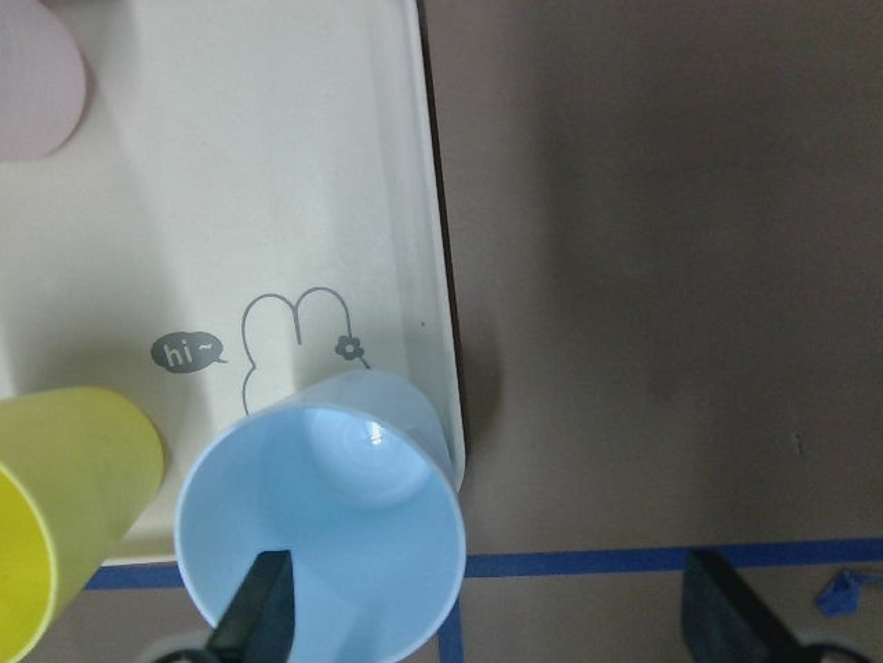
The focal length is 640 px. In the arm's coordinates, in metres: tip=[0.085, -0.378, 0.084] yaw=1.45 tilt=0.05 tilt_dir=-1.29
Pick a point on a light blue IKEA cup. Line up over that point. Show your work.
Light blue IKEA cup: pixel (335, 477)
Where the gripper would land: (489, 452)
Gap right in the picture ≈ -0.059 m
Gap up in the picture ≈ -0.008 m
Picture right, in the arm's axes = (cos(yaw), sin(yaw)) = (cos(1.45), sin(1.45)) = (0.121, 0.993)
Picture up, in the arm's axes = (-sin(yaw), cos(yaw)) = (-0.993, 0.121)
Move = gap right × picture right + gap up × picture up = -0.059 × (0.121, 0.993) + (-0.008) × (-0.993, 0.121) = (0.001, -0.060) m
Goal = tip + move = (0.085, -0.378) + (0.001, -0.060) = (0.086, -0.438) m
Length of the move = √(0.001² + (-0.060)²) = 0.060 m
Lined up before the move (within 0.02 m)? 0.060 ≥ 0.02, so no
